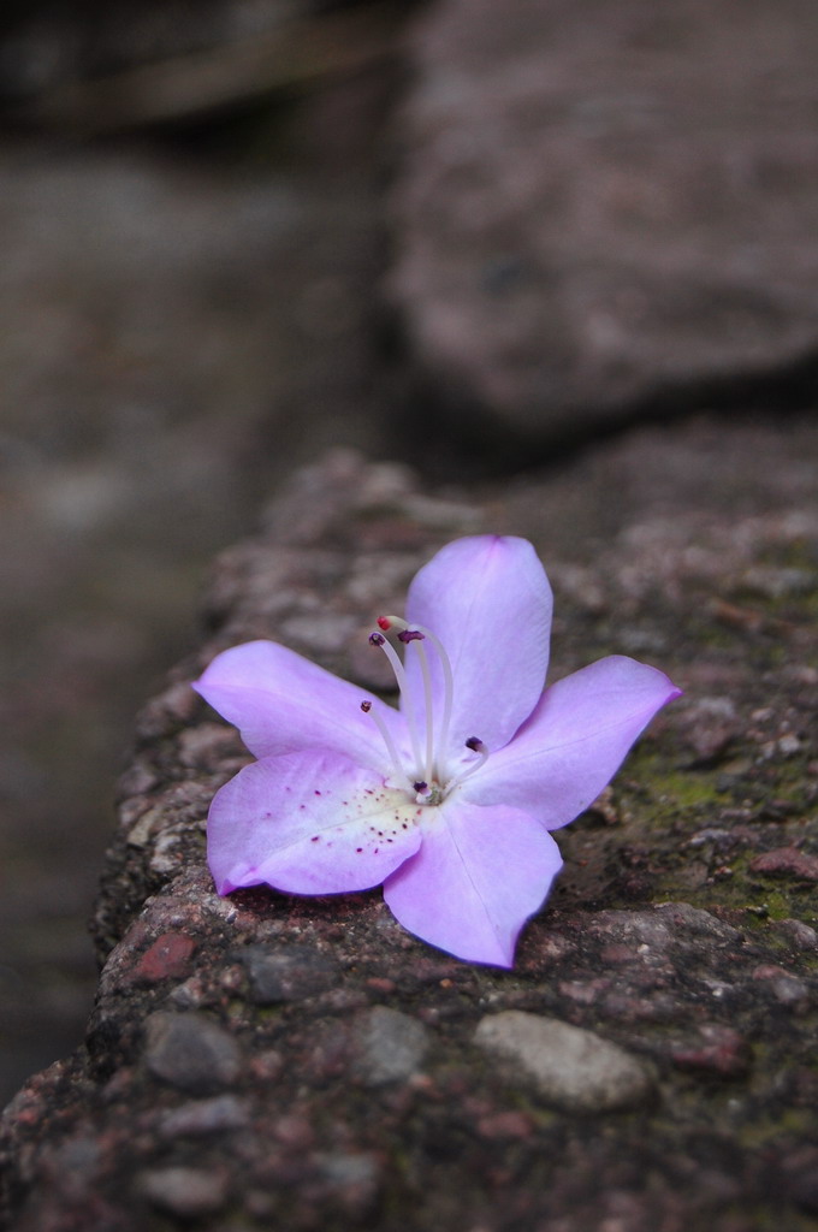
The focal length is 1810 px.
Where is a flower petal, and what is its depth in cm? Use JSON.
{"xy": [482, 633], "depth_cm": 19.7}
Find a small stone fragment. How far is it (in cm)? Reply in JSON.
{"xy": [567, 1062], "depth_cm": 16.3}
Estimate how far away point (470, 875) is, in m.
0.174
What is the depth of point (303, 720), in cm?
19.1
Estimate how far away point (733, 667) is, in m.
0.220
